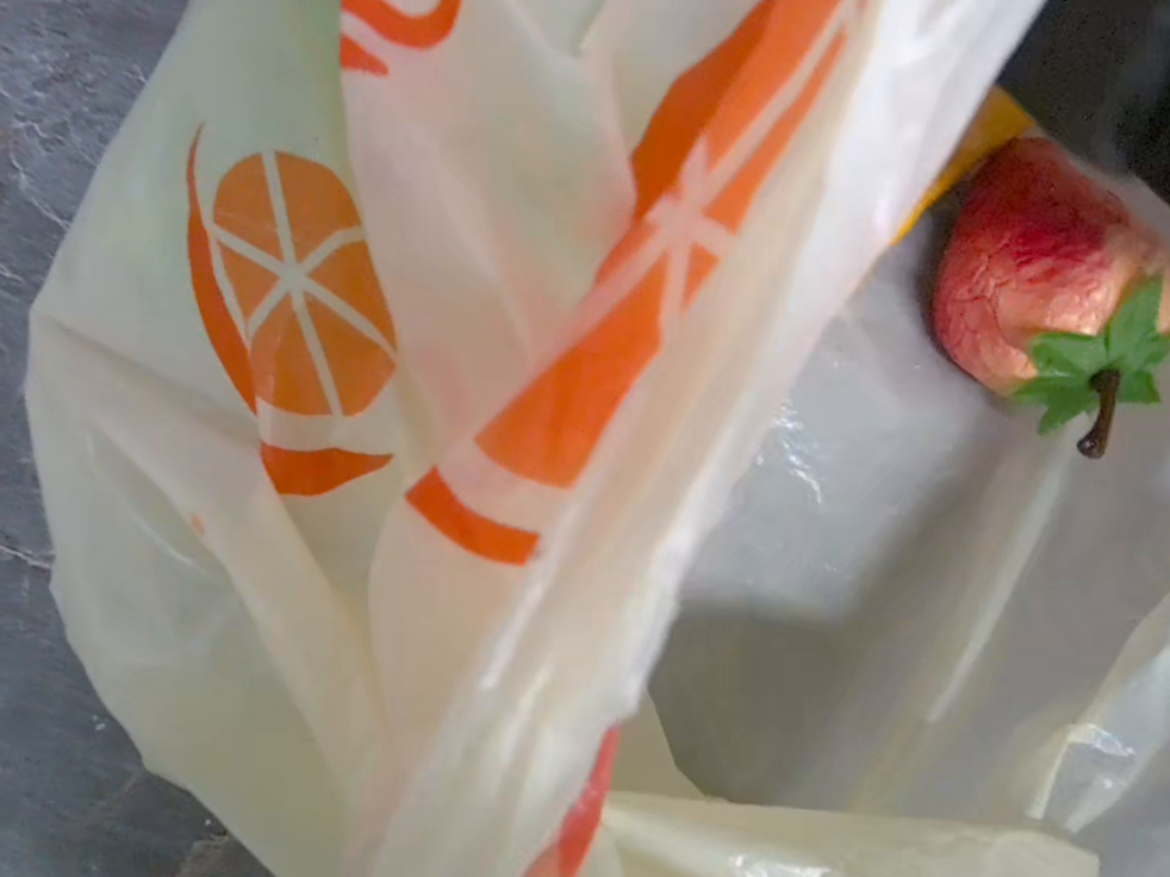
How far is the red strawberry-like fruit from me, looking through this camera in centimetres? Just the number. 19.8
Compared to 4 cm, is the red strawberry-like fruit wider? Yep
